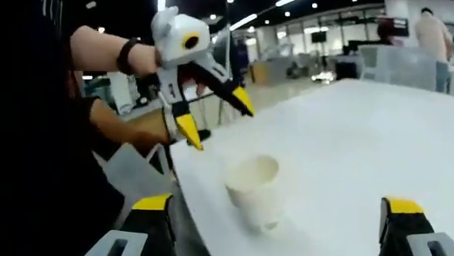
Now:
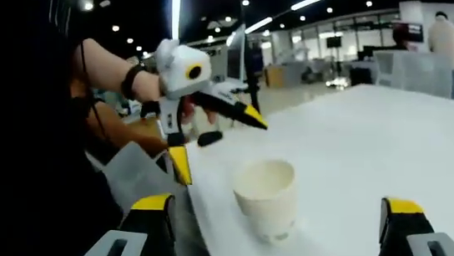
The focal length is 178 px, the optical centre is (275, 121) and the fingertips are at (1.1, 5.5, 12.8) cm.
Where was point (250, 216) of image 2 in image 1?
[241, 207]
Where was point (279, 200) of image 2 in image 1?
[268, 192]
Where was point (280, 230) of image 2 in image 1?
[270, 220]
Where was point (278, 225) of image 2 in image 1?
[268, 216]
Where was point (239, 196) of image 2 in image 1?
[230, 188]
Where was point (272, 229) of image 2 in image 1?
[262, 220]
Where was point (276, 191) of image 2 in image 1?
[265, 184]
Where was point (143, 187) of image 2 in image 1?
[140, 187]
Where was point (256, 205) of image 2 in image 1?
[246, 197]
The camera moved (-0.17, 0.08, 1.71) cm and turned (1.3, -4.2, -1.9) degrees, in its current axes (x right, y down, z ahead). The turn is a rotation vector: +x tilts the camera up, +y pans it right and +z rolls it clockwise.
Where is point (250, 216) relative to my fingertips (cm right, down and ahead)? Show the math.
Same point in image 1: (241, 207)
Lens distortion: too large to triangulate
Depth by eye ~ 17.8 cm
Right of the camera ~ -2.8 cm
Down from the camera ~ 10.7 cm
Offset = (right, down, depth) - fingertips = (-2.8, 10.7, 17.8) - (1.1, 5.5, 12.8) = (-3.9, 5.2, 5.0) cm
Would the fingertips close on that exact spot? no
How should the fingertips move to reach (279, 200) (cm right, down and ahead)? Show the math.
Same point in image 1: (268, 192)
Lens distortion: small
With the camera's turn undone = (268, 192) rotated by (-1.3, 4.2, 1.9) degrees = (279, 197)
Shift in y = 197 - 200 = -3 px, too small to triangulate
Depth by eye ~ 16.7 cm
Right of the camera ~ 0.3 cm
Down from the camera ~ 8.0 cm
Offset = (right, down, depth) - fingertips = (0.3, 8.0, 16.7) - (1.1, 5.5, 12.8) = (-0.8, 2.5, 3.9) cm
Would the fingertips close on that exact spot? no
